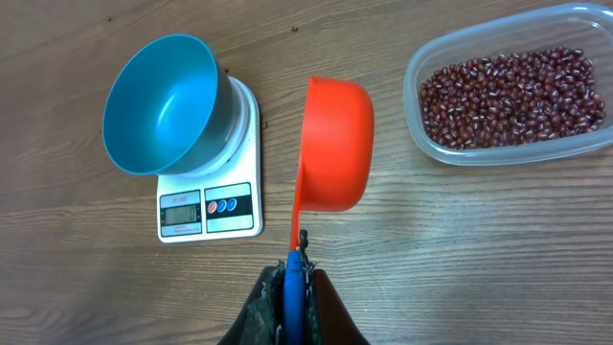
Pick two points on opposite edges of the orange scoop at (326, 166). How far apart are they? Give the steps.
Physical span ≈ 2.8 cm
Opposite edges: (299, 163), (369, 171)
Span in the image = √((369 - 299)² + (171 - 163)²) = 70 px
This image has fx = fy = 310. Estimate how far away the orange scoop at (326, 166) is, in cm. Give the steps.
Depth = focal length · physical span / span in the image = 310 · 2.8 / 70 = 12.4 cm
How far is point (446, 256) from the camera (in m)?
0.292
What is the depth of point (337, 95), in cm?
12.0
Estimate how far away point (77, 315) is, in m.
0.448
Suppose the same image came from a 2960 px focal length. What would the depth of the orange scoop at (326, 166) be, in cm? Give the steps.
Depth = focal length · physical span / span in the image = 2960 · 2.8 / 70 = 118.4 cm
